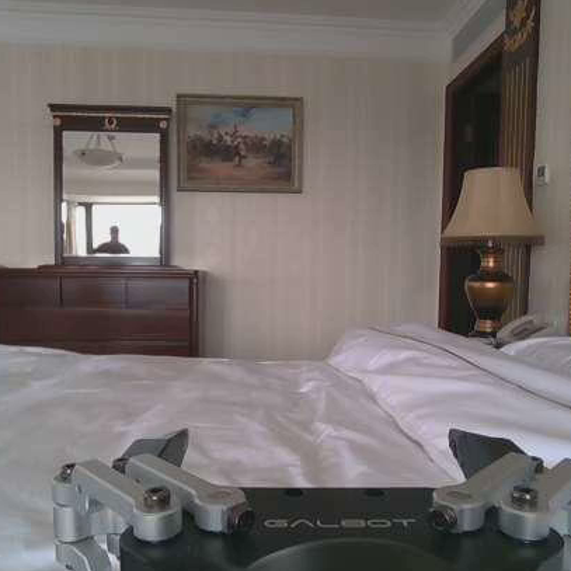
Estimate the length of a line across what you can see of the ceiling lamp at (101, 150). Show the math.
Physical size ≈ 25.6 cm
Edge pixels: (75, 150), (117, 150)
Size in the image = 117 - 75 = 42 px
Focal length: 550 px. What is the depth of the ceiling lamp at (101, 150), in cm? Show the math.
Depth = focal length × physical size / size in the image = 550 × 25.6 / 42 = 335.2 cm
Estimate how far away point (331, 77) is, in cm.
350.6
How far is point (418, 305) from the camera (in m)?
3.663
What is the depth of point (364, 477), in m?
0.672
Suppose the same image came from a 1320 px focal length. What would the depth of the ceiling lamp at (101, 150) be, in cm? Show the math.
Depth = focal length × physical size / size in the image = 1320 × 25.6 / 42 = 804.6 cm
